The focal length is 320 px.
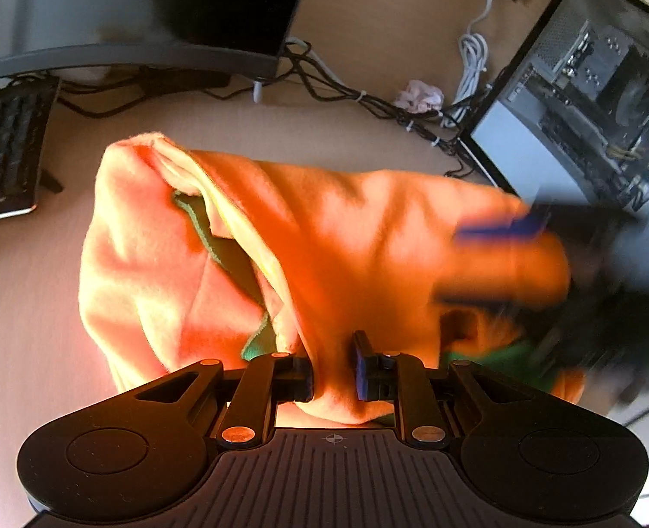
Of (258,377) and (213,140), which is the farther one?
(213,140)

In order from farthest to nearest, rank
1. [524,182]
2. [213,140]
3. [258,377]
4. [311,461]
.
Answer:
[524,182] → [213,140] → [258,377] → [311,461]

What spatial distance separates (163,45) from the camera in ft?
0.503

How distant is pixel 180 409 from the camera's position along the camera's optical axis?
65mm

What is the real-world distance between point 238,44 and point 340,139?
195 mm

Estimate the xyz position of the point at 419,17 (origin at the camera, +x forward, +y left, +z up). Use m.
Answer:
(0.335, -0.131, 0.348)

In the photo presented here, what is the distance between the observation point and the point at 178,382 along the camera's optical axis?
0.266ft

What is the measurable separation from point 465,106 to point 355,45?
0.228 m

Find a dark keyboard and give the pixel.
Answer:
(13, 150)

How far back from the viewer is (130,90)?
263mm

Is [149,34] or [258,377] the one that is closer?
[258,377]

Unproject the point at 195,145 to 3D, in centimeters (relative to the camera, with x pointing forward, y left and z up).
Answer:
(25.5, 11.7, 10.5)

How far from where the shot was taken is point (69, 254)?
155 millimetres

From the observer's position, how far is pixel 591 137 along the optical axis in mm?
290

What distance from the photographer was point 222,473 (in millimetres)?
47

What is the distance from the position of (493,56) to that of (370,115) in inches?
9.94

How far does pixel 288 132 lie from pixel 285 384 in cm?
29.0

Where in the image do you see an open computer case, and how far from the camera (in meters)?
(591, 107), 0.277 meters

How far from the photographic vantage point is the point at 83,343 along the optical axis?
132 mm
